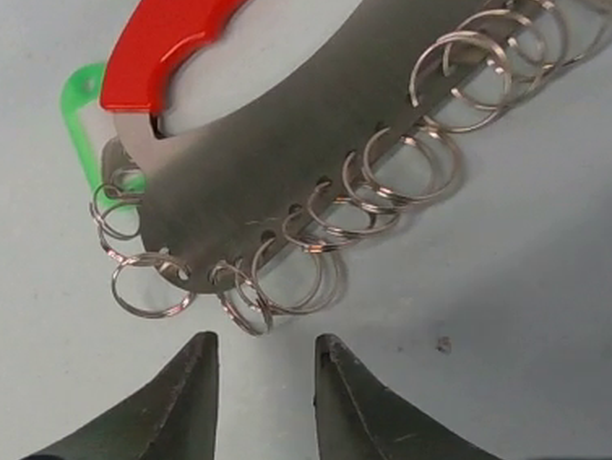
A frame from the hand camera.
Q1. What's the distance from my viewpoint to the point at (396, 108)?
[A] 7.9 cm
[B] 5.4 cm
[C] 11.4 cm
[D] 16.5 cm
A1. D

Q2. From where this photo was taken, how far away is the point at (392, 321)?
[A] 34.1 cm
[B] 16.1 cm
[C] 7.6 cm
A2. B

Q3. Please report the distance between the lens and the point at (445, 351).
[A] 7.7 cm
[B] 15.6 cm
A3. B

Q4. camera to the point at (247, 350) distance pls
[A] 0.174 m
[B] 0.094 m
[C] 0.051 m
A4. A

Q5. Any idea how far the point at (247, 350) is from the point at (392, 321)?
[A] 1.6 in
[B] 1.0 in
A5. A

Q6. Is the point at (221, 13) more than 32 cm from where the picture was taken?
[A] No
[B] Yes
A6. A

